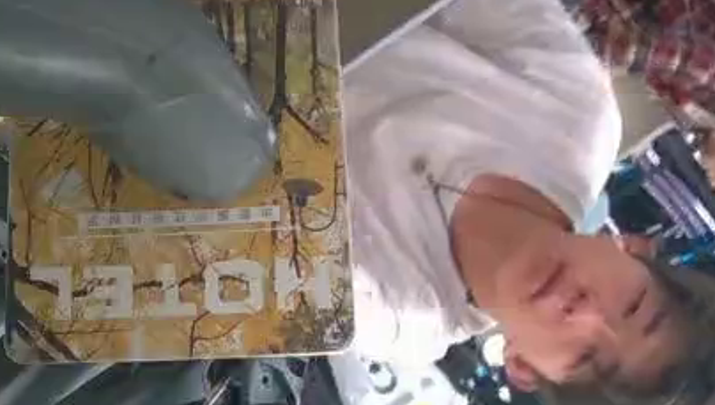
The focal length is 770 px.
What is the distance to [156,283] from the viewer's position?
0.117 meters

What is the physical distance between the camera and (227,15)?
126mm

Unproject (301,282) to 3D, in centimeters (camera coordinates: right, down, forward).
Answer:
(-0.9, 1.3, 12.1)

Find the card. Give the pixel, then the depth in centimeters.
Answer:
(200, 289), 11.8 centimeters

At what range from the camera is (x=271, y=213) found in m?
0.122

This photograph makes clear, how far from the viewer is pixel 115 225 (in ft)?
0.383

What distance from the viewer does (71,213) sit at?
116 mm

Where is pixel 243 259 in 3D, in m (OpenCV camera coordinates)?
(-0.018, 0.009, 0.120)

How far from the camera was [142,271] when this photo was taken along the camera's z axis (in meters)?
0.116

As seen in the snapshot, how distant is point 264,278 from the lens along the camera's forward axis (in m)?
0.120

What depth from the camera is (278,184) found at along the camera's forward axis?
0.122 m
